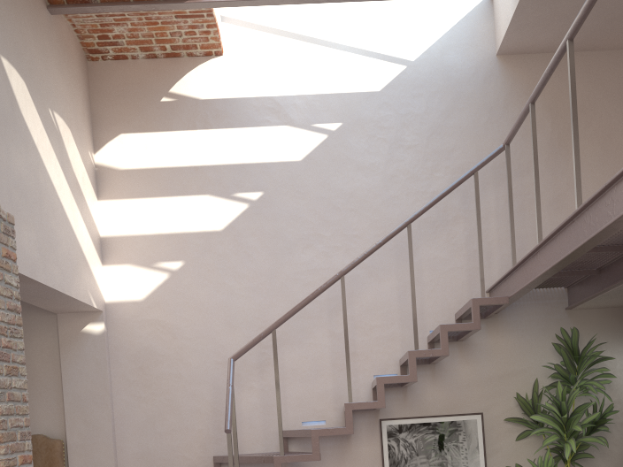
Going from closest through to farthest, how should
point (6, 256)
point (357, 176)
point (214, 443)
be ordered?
point (6, 256) → point (214, 443) → point (357, 176)

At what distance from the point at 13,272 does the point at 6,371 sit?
0.66 m

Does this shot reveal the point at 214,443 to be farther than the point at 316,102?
No

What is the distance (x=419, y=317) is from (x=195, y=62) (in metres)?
2.89

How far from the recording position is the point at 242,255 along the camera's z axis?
7179 mm

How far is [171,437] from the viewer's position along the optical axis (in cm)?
684

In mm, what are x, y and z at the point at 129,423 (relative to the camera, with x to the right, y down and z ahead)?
(-1579, 1611, 6886)

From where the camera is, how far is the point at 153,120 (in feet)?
24.5

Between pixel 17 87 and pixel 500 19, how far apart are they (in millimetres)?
3889

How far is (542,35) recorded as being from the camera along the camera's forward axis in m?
7.17

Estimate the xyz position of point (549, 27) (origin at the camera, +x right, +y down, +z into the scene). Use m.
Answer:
(1.94, -1.62, 7.04)

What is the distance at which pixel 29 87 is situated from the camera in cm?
602

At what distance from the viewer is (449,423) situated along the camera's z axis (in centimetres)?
668

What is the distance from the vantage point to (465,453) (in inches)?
260

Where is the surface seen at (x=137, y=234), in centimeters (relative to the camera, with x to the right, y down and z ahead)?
(-148, 4, 725)

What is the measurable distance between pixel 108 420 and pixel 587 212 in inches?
173

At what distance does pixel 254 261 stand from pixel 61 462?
236cm

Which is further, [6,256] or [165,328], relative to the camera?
[165,328]

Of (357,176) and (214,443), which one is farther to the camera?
(357,176)

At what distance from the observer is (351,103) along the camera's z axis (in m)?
7.44

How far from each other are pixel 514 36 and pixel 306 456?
3.89 metres

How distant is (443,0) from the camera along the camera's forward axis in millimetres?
7611

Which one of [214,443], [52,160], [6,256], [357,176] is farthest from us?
[357,176]
